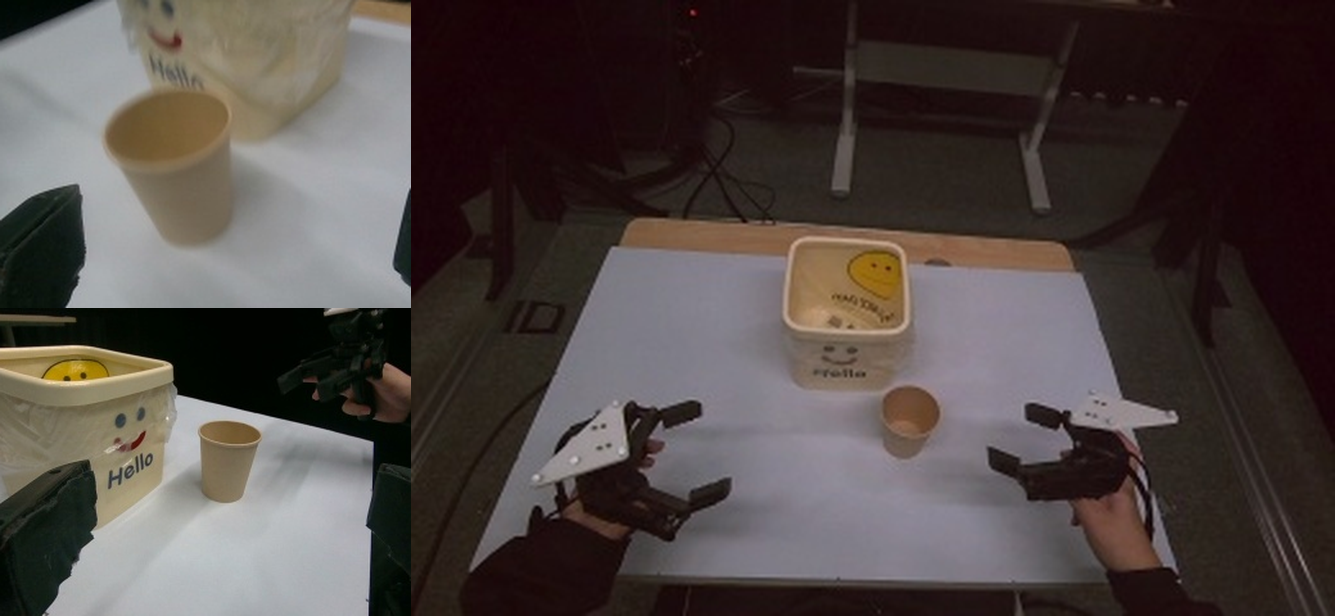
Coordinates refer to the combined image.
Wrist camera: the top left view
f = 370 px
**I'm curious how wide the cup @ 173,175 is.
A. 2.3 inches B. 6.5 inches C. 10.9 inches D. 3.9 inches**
A

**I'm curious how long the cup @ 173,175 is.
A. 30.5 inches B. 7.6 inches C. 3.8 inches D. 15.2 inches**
C

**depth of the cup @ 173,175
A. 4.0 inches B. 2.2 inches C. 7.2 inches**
C

